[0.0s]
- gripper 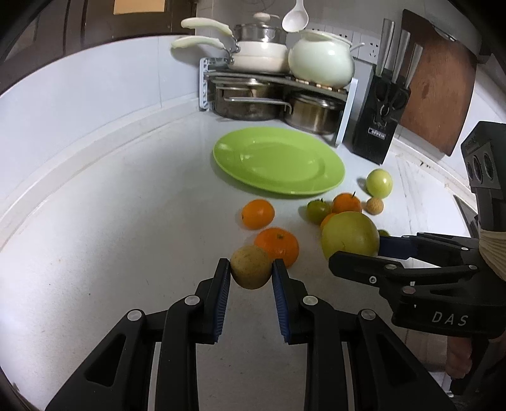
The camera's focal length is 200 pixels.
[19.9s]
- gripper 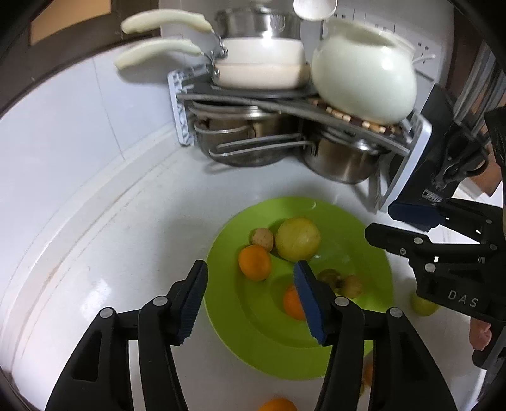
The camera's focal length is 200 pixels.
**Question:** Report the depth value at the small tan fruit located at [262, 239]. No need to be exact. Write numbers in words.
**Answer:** twenty-one centimetres

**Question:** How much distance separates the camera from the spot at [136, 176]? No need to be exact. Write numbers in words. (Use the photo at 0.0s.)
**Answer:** twenty-seven centimetres

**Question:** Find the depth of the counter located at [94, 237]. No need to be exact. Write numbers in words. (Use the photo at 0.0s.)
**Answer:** eighteen centimetres

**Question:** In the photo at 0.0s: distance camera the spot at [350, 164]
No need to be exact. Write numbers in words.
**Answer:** thirty-five centimetres

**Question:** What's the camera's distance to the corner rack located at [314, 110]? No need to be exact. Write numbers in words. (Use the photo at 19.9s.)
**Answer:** twenty-one centimetres

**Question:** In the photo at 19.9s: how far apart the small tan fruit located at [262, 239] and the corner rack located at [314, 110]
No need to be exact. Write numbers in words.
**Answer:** seventeen centimetres

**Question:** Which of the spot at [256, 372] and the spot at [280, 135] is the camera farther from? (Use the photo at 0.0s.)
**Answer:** the spot at [280, 135]

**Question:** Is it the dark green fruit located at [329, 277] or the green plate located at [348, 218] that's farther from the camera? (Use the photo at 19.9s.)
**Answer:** the green plate

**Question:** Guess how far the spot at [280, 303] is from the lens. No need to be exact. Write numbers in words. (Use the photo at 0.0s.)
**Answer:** eight centimetres

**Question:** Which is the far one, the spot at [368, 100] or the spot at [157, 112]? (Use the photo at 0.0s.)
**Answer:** the spot at [157, 112]

